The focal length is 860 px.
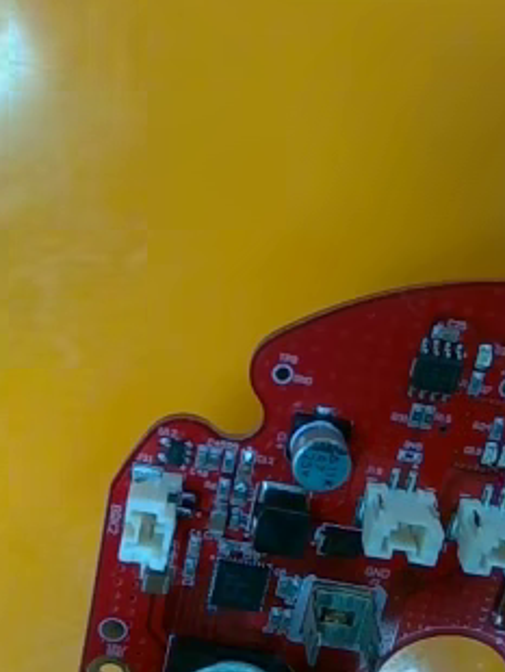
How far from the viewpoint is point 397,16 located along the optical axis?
0.13 metres

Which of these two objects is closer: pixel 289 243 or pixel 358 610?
pixel 358 610

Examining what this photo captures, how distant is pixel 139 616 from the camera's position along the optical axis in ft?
0.36

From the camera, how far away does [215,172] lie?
13.0cm

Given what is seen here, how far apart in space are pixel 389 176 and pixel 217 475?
0.183 ft

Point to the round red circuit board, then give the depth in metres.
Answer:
(425,540), 0.102 metres

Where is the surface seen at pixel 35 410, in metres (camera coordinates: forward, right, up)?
(0.135, -0.035, -0.012)

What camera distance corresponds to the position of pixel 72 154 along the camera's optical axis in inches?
5.03

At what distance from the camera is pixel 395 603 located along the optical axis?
0.11m

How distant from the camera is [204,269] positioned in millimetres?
133

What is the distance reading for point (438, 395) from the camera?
10.3 cm

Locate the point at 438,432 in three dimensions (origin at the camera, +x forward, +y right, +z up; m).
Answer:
(0.105, 0.023, -0.012)

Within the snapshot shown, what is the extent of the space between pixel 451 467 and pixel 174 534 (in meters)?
0.04

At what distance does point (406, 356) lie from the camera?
4.01 inches

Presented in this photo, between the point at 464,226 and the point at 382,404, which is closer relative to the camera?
the point at 382,404

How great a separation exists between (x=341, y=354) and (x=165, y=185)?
1.75 inches

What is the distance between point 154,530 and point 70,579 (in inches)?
1.67

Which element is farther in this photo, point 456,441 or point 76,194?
point 76,194
